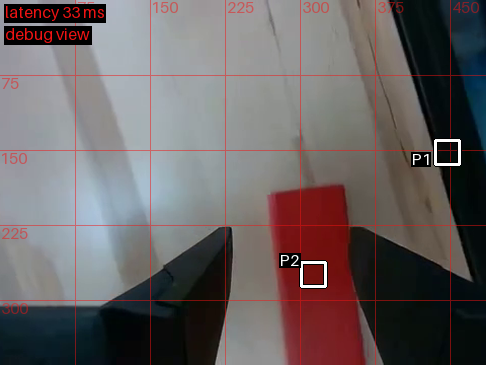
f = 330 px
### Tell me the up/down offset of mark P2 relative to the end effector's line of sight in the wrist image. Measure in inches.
0.7in down

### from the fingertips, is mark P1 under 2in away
No

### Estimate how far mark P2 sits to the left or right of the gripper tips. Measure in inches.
0.4in right

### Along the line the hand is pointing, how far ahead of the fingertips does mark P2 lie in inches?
0.3in

